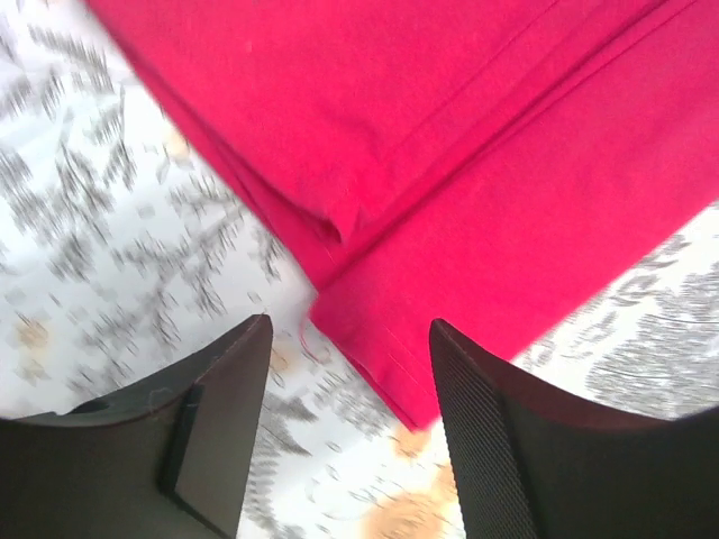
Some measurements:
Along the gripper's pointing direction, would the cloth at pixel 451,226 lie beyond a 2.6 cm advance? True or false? true
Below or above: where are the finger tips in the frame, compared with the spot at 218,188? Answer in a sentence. The finger tips appear below the spot at 218,188 in the frame.
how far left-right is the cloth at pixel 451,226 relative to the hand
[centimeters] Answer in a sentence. For the fingers to line up with the cloth at pixel 451,226, the hand should shift 4.4 cm right.
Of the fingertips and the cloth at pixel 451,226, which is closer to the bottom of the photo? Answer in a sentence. The fingertips are nearer the bottom of the photo than the cloth at pixel 451,226.
